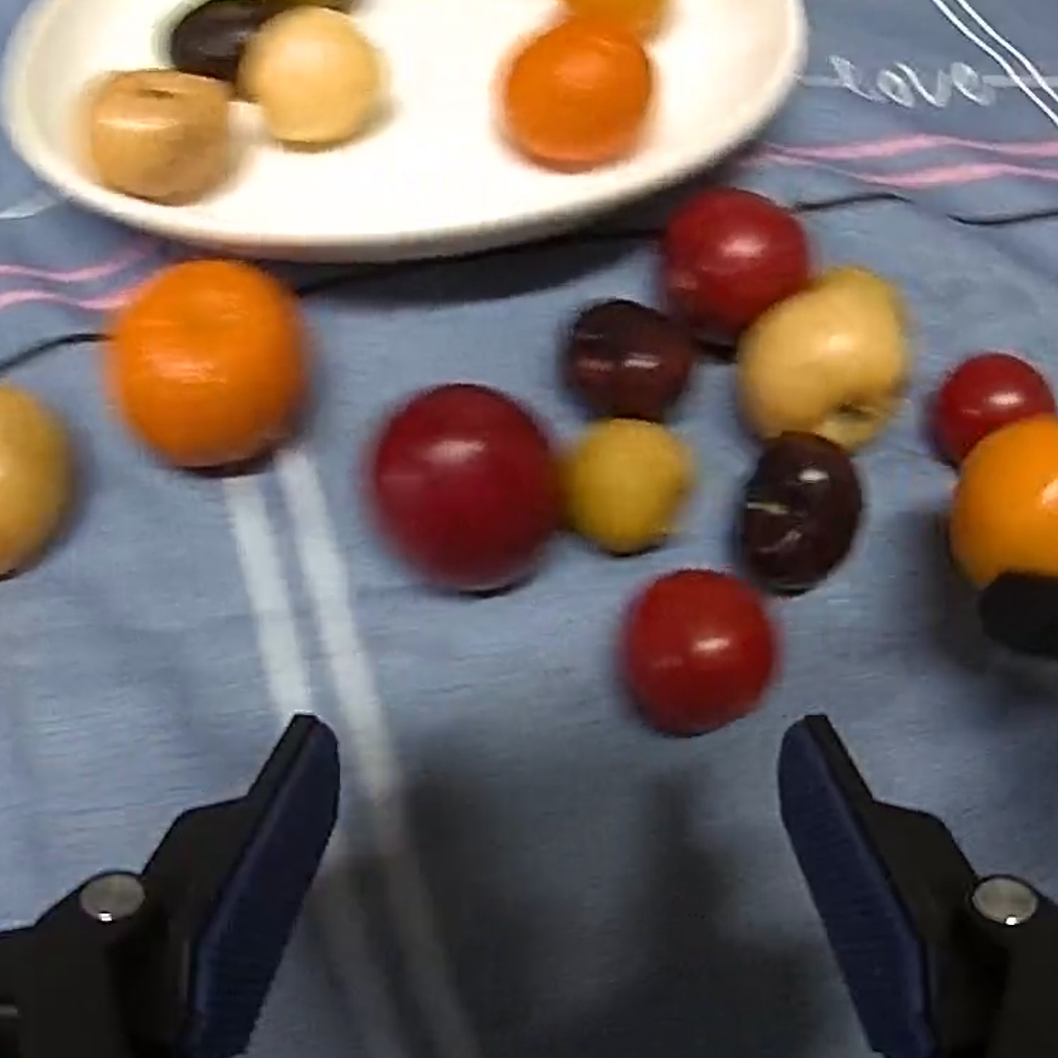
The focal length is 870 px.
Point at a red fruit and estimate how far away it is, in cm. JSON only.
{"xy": [465, 483], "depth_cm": 15.9}
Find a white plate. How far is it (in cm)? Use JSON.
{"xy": [432, 183], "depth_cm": 22.6}
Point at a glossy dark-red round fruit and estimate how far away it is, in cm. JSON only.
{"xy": [740, 254], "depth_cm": 19.0}
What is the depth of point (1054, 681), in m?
0.176
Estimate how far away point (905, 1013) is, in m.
0.066
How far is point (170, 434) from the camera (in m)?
0.170
